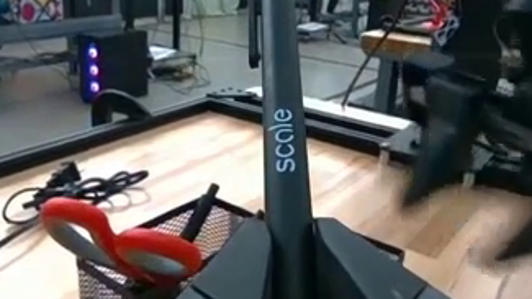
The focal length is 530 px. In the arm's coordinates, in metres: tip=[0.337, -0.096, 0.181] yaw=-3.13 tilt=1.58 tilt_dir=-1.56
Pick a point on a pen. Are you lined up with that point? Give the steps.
Pen: at (275, 183)
Spot straight below the gripper: (298, 246)
Offset right in the picture ≈ -0.006 m
Offset up in the picture ≈ 0.004 m
Picture right, in the arm's axes = (cos(yaw), sin(yaw)) = (cos(-3.13), sin(-3.13)) = (-1.000, -0.012)
Picture up, in the arm's axes = (-sin(yaw), cos(yaw)) = (0.012, -1.000)
Move = offset right × picture right + offset up × picture up = -0.006 × (-1.000, -0.012) + 0.004 × (0.012, -1.000) = (0.006, -0.004) m
Goal = tip + move = (0.337, -0.096) + (0.006, -0.004) = (0.343, -0.100) m
Distance to move = √(0.006² + (-0.004)²) = 0.007 m
Lined up (within 0.02 m)? 0.007 < 0.02, so yes
